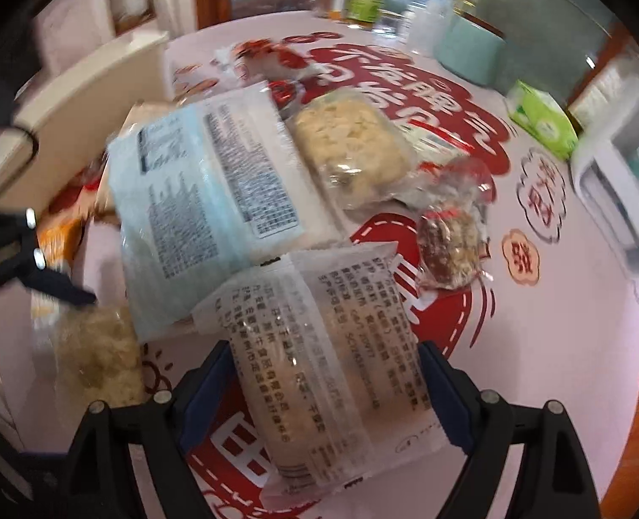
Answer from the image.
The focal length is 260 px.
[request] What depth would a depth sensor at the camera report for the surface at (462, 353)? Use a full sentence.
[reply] The surface at (462, 353) sits 139 millimeters from the camera.
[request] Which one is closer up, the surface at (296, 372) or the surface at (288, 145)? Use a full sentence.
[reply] The surface at (296, 372) and the surface at (288, 145) differ in depth, and the closer of them is the surface at (296, 372).
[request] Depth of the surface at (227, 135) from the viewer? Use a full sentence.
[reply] The scene depth at the surface at (227, 135) is 142 millimeters.
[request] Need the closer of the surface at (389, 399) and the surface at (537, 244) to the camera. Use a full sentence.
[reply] The surface at (389, 399) and the surface at (537, 244) differ in depth, and the closer of them is the surface at (389, 399).
